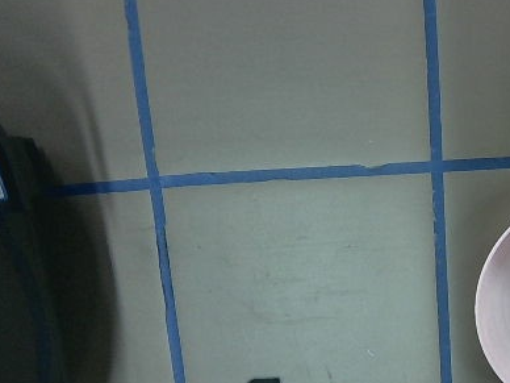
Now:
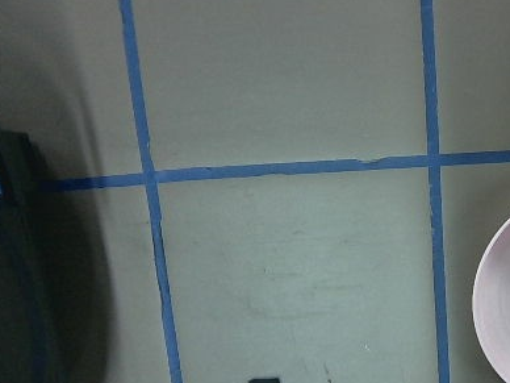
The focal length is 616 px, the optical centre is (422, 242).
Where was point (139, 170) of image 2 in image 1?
[144, 175]
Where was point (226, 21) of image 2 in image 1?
[231, 28]
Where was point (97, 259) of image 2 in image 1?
[102, 264]
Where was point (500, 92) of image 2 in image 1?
[503, 99]
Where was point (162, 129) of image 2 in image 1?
[167, 135]
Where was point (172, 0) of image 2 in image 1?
[178, 7]
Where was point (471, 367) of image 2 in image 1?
[473, 372]
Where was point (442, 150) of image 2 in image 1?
[445, 156]
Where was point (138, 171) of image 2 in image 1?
[143, 176]
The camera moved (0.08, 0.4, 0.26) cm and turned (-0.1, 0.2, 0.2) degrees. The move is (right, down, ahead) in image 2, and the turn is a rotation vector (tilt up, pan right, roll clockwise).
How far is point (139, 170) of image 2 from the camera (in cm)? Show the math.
Match in image 1: (144, 175)
Lens distortion: small
With the camera's turn undone = (144, 175) rotated by (0.1, -0.2, -0.2) degrees = (141, 175)
Parallax in y = 175 - 170 = 5 px, too small to triangulate
Depth: about 51.1 cm
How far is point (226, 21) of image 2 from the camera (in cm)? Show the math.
Match in image 1: (231, 28)
Lens distortion: small
With the camera's turn undone = (231, 28) rotated by (0.1, -0.2, -0.2) degrees = (228, 27)
Parallax in y = 27 - 21 = 6 px, too small to triangulate
Depth: about 48.8 cm
